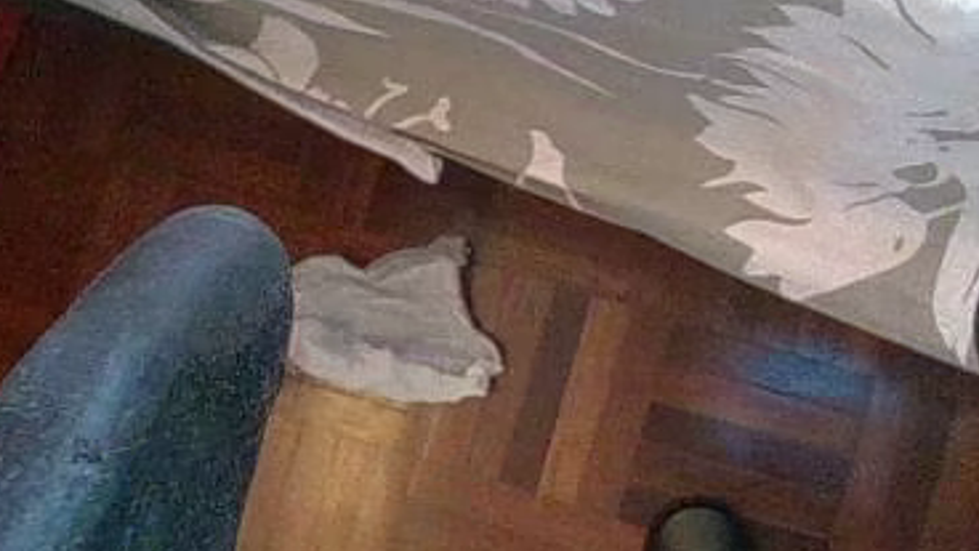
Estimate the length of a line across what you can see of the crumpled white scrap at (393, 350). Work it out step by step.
Actual size ~ 8.8 cm
Edge pixels: (380, 260), (401, 399)
Size in the image = sqrt((401 - 380)**2 + (399 - 260)**2) = 141 px
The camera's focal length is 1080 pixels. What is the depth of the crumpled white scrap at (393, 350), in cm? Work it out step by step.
Depth = focal length * actual size / size in the image = 1080 * 8.8 / 141 = 67.4 cm
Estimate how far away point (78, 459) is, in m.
0.062
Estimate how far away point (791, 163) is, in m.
0.360
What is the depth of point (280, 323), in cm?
9.9
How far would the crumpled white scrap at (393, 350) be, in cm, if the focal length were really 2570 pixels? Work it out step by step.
Depth = focal length * actual size / size in the image = 2570 * 8.8 / 141 = 160.4 cm
